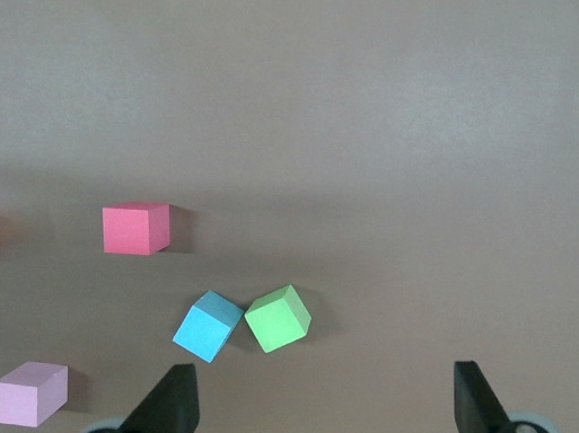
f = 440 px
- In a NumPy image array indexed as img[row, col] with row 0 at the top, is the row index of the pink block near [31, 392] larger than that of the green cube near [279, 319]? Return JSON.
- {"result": "yes"}
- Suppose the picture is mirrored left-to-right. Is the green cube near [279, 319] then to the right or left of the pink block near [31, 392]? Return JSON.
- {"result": "left"}
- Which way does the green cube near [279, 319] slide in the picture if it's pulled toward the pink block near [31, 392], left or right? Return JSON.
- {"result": "left"}
